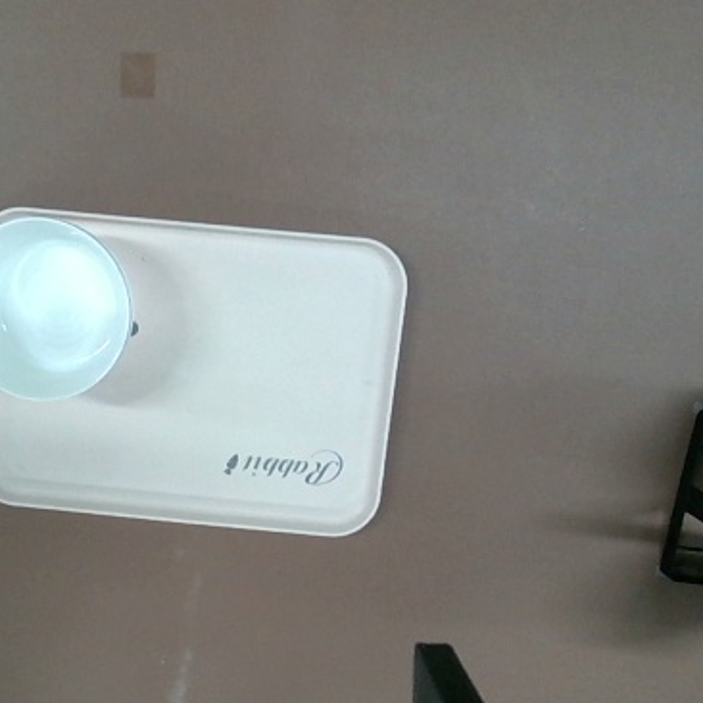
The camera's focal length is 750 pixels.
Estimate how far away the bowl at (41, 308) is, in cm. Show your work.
Physical span ≈ 12.0 cm
Edge pixels: (41, 218), (41, 400)
Span in pixels = 400 - 218 = 182 px
Depth = focal length * physical span / span in pixels = 750 * 12.0 / 182 = 49.5 cm
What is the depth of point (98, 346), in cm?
52.0
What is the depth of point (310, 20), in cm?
50.2
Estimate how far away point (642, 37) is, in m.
0.497
